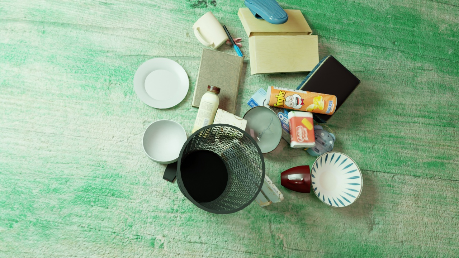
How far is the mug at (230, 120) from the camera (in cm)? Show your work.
Edge pixels: (215, 116), (246, 122)
True size ≈ 10.1 cm
Size in pixels = √((246 − 215)² + (122 − 116)²) = 32 px
Focal length ≈ 330 px
Distance = focal length × true size ÷ size in pixels = 330 × 10.1 ÷ 32 = 104.2 cm
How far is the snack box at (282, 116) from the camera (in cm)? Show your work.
Edge pixels: (247, 101), (290, 141)
True size ≈ 19.3 cm
Size in pixels = √((290 − 247)² + (141 − 101)²) = 59 px
Distance = focal length × true size ÷ size in pixels = 330 × 19.3 ÷ 59 = 107.9 cm
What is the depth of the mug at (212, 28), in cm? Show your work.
Edge pixels: (199, 18), (220, 45)
True size ≈ 11.5 cm
Size in pixels = √((220 − 199)² + (45 − 18)²) = 34 px
Distance = focal length × true size ÷ size in pixels = 330 × 11.5 ÷ 34 = 111.6 cm
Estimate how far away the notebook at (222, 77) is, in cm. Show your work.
Edge pixels: (206, 48), (197, 107)
True size ≈ 19.9 cm
Size in pixels = √((206 − 197)² + (107 − 48)²) = 60 px
Distance = focal length × true size ÷ size in pixels = 330 × 19.9 ÷ 60 = 109.4 cm
